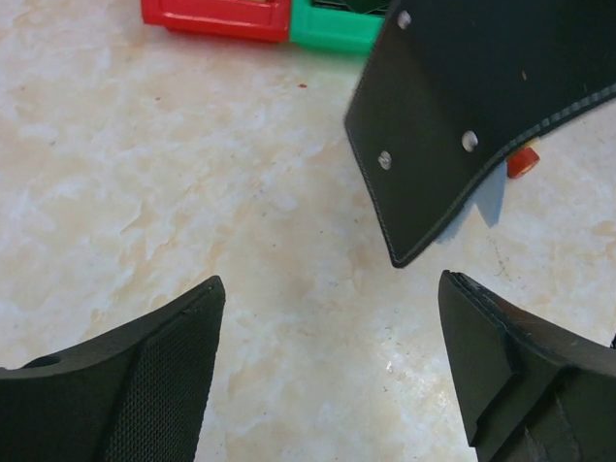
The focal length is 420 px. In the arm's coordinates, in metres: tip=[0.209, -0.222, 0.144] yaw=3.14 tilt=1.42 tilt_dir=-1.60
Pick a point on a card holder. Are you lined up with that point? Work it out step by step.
Card holder: pixel (489, 68)
Spot straight below the gripper: (308, 369)
Gap right in the image ≈ 0.052 m
Gap up in the image ≈ 0.071 m
Image right, in the arm's axes = (cos(yaw), sin(yaw)) = (cos(3.14), sin(3.14)) = (-1.000, 0.002)
Image up, in the arm's axes = (-sin(yaw), cos(yaw)) = (-0.002, -1.000)
Move = gap right · image right + gap up · image up = 0.052 · (-1.000, 0.002) + 0.071 · (-0.002, -1.000) = (-0.052, -0.071) m
Goal = tip + move = (0.209, -0.222) + (-0.052, -0.071) = (0.157, -0.293) m
Distance to move = √((-0.052)² + (-0.071)²) = 0.088 m
Lined up (within 0.02 m)? 0.088 ≥ 0.02, so no
